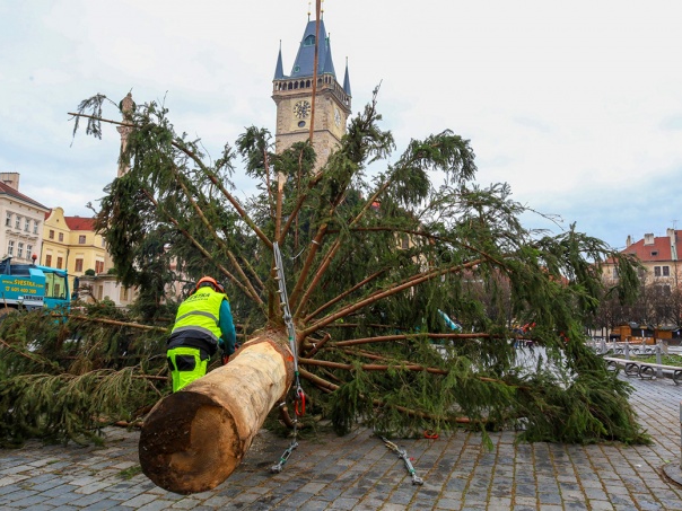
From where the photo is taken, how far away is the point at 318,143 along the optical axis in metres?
71.2

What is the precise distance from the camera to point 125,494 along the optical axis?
4.14 meters

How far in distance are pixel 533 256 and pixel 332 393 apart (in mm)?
2665

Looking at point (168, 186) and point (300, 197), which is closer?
point (300, 197)

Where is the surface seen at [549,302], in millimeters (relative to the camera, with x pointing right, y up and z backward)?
(2289, -521, -5906)

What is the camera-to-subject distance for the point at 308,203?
6224mm

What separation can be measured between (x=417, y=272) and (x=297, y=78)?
76.8 metres

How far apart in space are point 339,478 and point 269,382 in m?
1.30

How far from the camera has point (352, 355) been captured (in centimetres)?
642

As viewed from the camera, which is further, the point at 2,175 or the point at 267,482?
the point at 2,175

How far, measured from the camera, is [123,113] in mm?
6396

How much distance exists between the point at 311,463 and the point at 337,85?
79.3 metres

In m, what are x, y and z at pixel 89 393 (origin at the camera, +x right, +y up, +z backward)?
(-2.54, -1.39, -5.39)

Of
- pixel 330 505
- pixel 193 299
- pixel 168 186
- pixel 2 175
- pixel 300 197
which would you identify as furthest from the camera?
pixel 2 175

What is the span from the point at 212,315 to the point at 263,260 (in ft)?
11.0

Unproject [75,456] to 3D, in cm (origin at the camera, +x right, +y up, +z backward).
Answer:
(-260, -197, -522)

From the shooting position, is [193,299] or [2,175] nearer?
[193,299]

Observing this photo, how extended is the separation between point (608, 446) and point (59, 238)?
221ft

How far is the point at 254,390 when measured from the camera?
11.4ft

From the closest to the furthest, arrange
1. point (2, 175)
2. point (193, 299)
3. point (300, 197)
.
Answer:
1. point (193, 299)
2. point (300, 197)
3. point (2, 175)

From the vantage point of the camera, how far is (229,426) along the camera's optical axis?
2.86m

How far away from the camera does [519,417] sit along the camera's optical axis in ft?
20.2

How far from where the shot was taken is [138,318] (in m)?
7.13
